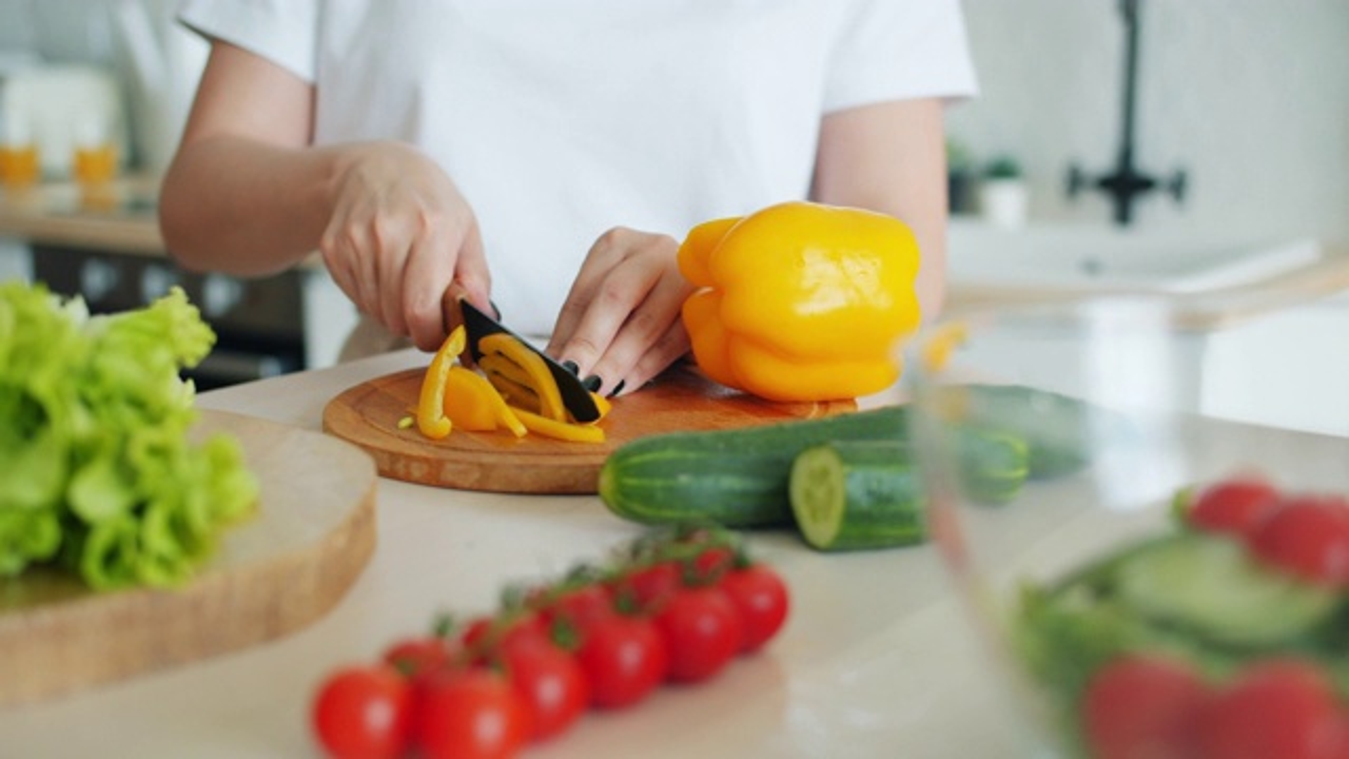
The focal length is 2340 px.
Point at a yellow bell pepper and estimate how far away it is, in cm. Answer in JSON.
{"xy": [802, 300], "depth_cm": 104.7}
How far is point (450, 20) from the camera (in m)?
1.31
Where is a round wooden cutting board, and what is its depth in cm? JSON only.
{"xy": [534, 450], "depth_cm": 98.1}
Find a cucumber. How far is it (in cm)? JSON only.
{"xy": [772, 454], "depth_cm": 91.0}
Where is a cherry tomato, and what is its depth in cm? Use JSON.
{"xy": [546, 684], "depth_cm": 72.2}
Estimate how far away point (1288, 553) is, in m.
0.65
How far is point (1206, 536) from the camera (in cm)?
66.7
